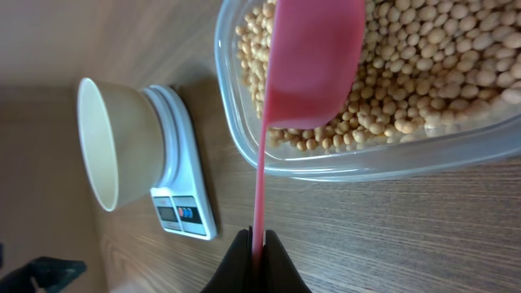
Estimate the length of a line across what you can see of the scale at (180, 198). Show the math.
Actual size ≈ 21.2 cm
Opposite edges: (154, 85), (189, 236)
Size in the image = √((189 − 154)² + (236 − 85)²) = 155 px
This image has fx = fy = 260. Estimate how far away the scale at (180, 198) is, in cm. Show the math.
Distance = focal length × actual size ÷ size in the image = 260 × 21.2 ÷ 155 = 35.6 cm
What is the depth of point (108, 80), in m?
0.598
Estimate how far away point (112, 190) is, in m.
0.374
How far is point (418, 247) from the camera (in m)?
0.166
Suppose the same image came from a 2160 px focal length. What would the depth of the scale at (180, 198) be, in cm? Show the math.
Distance = focal length × actual size ÷ size in the image = 2160 × 21.2 ÷ 155 = 295.4 cm
